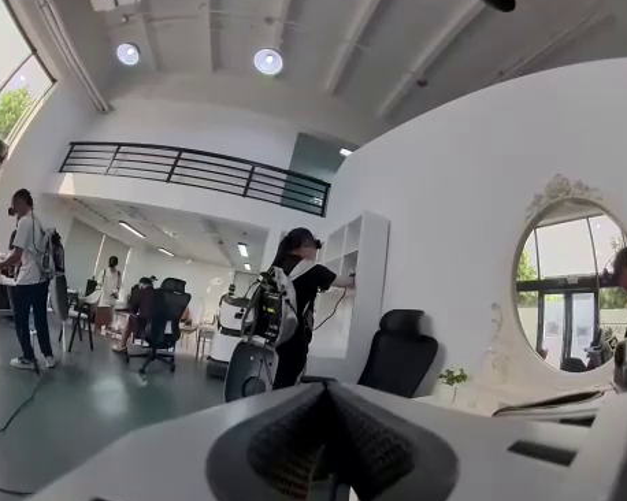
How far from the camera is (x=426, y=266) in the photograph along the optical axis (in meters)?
1.153

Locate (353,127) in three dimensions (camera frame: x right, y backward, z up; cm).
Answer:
(90.3, -452.8, 286.9)

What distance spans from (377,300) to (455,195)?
88.7 centimetres

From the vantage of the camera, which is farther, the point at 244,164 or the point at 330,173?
the point at 330,173

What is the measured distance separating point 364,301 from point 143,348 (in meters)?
2.842

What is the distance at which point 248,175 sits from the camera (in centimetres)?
371.5

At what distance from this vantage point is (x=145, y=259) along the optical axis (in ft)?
14.732

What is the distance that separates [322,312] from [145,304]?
2.093 m

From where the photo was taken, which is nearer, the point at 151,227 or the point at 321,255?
the point at 321,255

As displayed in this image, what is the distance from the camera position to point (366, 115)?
4595 millimetres

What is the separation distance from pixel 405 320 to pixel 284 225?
2.866 meters

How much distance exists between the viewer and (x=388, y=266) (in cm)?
152.6

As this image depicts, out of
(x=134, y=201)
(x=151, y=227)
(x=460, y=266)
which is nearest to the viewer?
(x=460, y=266)

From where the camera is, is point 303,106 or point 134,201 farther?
point 303,106

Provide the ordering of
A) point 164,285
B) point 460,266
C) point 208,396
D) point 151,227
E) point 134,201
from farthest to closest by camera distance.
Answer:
point 151,227, point 134,201, point 164,285, point 208,396, point 460,266

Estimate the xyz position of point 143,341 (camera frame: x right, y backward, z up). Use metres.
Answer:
(-2.245, -2.094, -1.098)

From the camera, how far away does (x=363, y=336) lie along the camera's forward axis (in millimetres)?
1367

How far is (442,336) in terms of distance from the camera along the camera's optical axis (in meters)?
0.894

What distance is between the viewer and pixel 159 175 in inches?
127.98

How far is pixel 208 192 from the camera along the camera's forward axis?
3410 mm

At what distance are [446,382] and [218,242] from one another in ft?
15.111

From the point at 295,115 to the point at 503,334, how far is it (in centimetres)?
507.2

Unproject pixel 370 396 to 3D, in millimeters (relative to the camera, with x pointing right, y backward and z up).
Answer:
(27, -80, -67)
